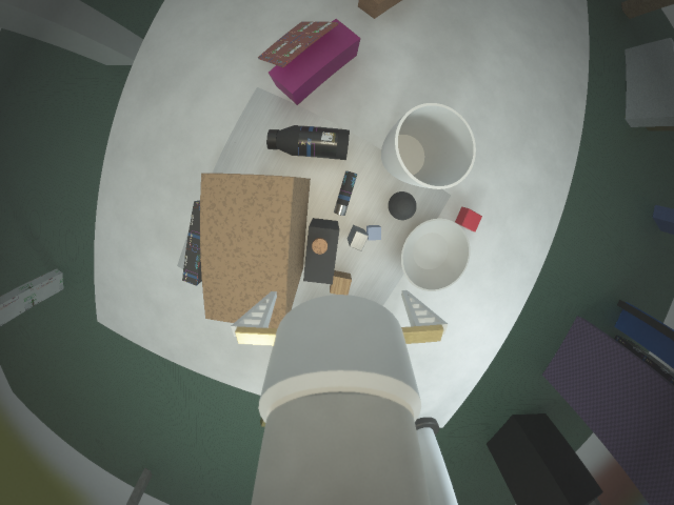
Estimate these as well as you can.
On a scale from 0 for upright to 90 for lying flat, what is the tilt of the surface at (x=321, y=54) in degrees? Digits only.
90
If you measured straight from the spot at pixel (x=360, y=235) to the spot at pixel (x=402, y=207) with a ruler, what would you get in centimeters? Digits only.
7.1
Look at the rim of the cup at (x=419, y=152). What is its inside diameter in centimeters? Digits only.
8.7
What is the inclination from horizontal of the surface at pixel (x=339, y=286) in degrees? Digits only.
0
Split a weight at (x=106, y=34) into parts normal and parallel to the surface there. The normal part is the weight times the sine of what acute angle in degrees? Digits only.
0
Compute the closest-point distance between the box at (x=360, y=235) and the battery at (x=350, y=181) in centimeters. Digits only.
2.0
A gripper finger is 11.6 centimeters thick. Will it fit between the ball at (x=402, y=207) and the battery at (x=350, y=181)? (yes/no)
No.
